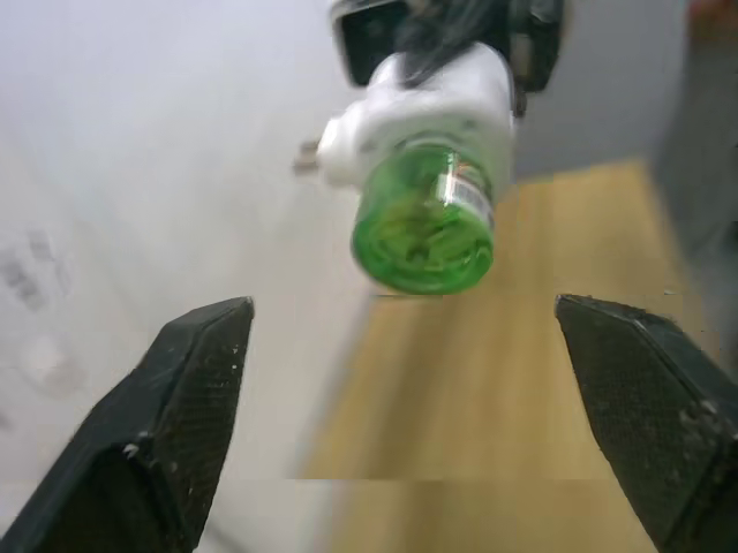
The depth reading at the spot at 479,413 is 322 millimeters.
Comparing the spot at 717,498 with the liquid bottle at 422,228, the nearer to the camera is the spot at 717,498.
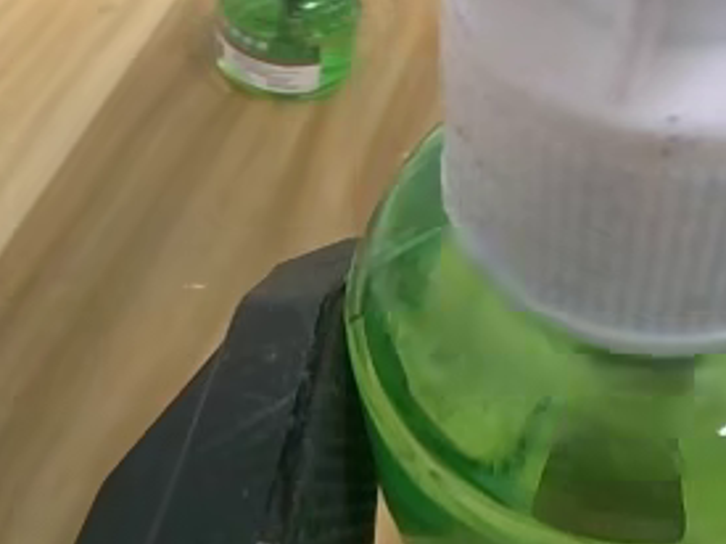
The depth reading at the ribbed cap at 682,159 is 52 millimeters.
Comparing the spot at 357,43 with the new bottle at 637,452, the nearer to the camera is the new bottle at 637,452.
